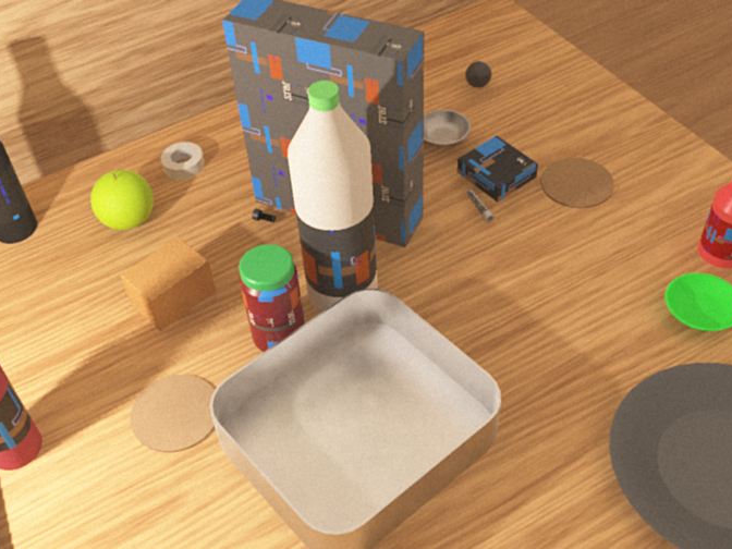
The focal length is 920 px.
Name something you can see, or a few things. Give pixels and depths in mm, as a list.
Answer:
- bolt (480, 207): 1218 mm
- box (368, 93): 1026 mm

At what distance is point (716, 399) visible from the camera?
1014mm

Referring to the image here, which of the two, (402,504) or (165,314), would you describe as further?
(165,314)

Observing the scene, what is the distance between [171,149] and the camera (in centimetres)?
131.3

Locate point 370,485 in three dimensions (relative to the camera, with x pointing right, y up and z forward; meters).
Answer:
(0.005, -0.222, 0.966)

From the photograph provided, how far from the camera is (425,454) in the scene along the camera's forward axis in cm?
98.7

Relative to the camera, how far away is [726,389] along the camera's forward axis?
3.335 feet

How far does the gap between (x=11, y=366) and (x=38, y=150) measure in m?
0.398

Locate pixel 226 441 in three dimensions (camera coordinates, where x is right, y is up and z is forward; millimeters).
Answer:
(-148, -176, 961)

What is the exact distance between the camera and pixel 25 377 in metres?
1.080

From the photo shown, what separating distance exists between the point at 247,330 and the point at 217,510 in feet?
0.781

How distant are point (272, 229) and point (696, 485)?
0.604 m

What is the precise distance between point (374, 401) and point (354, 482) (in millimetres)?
103

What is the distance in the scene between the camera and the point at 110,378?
3.523 feet

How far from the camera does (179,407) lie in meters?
1.038

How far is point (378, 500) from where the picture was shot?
3.129ft
